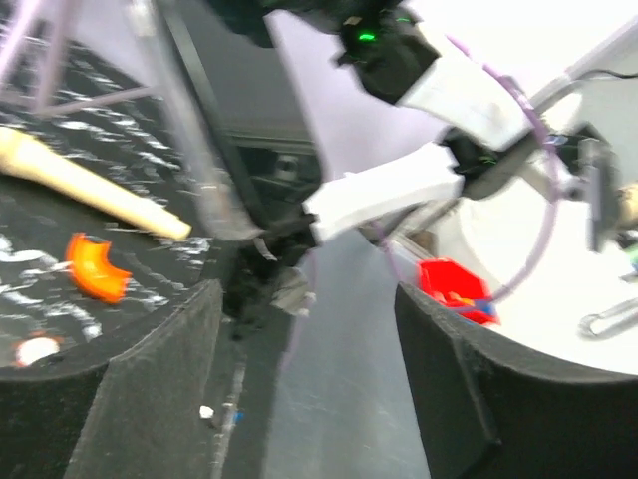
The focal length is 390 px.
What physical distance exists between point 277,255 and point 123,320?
0.658ft

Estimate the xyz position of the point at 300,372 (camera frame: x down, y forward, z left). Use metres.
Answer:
(0.181, 0.545, 0.016)

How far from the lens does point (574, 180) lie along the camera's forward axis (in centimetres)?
75.1

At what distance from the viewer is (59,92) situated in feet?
1.808

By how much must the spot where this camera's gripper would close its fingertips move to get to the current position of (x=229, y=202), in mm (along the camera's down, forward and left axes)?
(-34, 2, 30)

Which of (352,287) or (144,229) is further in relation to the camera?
(352,287)

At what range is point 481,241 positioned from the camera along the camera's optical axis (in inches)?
50.95

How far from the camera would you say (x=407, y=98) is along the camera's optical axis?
12.93 inches

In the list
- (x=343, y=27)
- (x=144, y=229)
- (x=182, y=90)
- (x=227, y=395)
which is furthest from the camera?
(x=144, y=229)

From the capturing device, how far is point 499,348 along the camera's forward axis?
83 millimetres

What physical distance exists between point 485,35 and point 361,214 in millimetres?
370

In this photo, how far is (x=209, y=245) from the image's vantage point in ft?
1.866

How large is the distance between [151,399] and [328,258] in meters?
0.646

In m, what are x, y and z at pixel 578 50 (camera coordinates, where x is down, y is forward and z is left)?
(-0.304, 0.611, -0.423)

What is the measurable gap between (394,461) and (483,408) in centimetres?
57.0

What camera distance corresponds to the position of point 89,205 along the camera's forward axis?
48.2cm

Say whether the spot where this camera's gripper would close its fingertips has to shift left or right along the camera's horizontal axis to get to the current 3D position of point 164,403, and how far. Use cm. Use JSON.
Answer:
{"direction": "left", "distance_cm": 3.5}

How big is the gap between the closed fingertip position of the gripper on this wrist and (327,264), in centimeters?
57.0

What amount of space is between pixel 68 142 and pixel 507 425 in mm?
596

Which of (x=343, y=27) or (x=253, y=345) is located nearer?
(x=343, y=27)

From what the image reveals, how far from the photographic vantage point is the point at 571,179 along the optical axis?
0.754 meters

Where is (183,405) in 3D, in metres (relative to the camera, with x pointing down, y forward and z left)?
(0.046, 0.110, 0.036)

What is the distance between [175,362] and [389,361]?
0.624 metres

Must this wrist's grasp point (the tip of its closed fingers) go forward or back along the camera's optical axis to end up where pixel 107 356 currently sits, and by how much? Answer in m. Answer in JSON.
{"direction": "back", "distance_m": 0.074}

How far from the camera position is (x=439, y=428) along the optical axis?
0.336ft

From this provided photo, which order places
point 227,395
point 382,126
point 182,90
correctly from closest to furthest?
1. point 182,90
2. point 227,395
3. point 382,126

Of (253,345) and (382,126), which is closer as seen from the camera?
(253,345)
